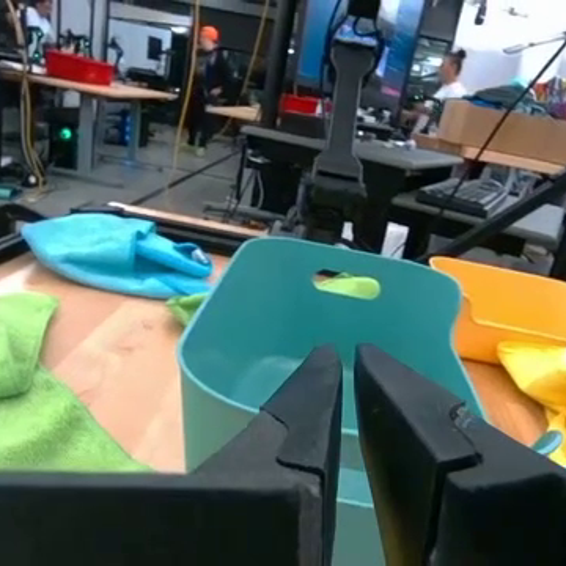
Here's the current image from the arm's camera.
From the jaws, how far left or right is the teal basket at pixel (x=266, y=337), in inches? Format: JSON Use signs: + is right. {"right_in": -1.7}
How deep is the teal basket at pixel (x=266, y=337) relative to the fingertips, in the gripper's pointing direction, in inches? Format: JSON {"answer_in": 12.9}
